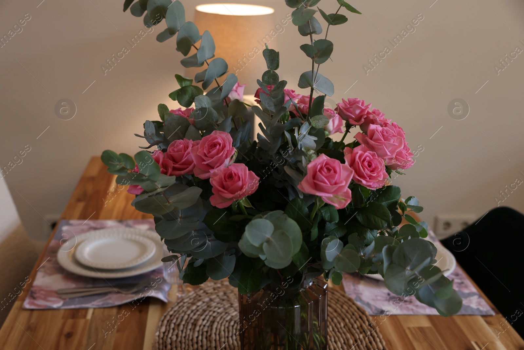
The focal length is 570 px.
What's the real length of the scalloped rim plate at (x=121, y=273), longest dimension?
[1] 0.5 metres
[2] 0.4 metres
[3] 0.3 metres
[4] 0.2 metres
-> 3
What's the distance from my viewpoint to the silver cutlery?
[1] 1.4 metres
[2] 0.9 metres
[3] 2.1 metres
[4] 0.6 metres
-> 1
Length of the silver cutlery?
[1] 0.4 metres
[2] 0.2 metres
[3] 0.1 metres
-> 2
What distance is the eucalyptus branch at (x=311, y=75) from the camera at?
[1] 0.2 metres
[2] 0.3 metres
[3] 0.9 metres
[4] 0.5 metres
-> 3
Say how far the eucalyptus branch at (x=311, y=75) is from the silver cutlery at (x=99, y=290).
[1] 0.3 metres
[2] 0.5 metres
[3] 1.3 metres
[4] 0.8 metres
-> 4
